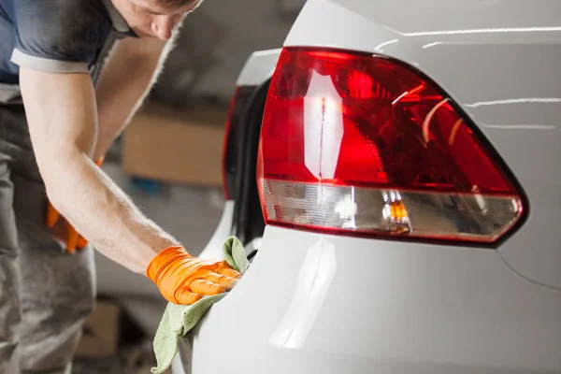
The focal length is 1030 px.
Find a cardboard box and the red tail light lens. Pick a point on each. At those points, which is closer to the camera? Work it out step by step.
Cardboard box: at (175, 145), depth ≈ 451.5 cm
Red tail light lens: at (375, 154), depth ≈ 135.8 cm
Comparison: 135.8 < 451.5
Closer: red tail light lens
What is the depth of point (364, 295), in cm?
132.9
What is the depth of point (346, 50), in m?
1.357
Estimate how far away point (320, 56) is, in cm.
137.4
